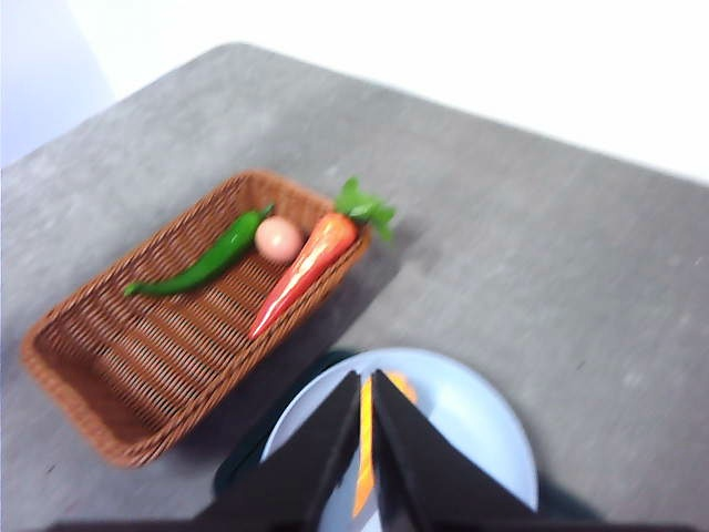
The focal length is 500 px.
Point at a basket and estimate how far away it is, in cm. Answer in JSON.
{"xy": [133, 367], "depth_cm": 46.8}
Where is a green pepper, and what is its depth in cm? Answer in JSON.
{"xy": [205, 267], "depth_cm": 51.5}
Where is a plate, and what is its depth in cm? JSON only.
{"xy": [464, 421], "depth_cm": 40.1}
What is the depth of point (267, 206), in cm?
56.0
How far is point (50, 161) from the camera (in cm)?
74.1
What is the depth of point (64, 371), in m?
0.430
